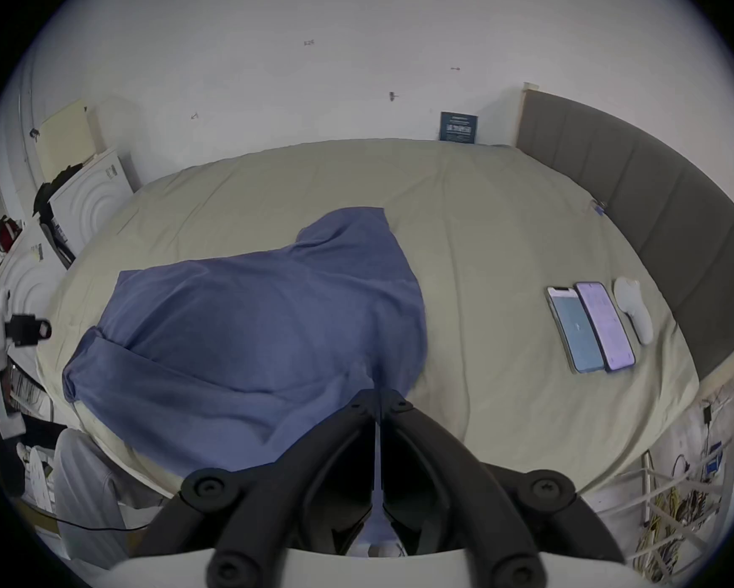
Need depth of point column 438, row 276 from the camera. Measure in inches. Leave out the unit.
13.1
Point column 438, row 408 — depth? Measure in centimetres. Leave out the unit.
22.1
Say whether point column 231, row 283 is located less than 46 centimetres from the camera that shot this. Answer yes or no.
yes
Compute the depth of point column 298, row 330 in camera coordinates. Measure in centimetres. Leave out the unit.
27.0
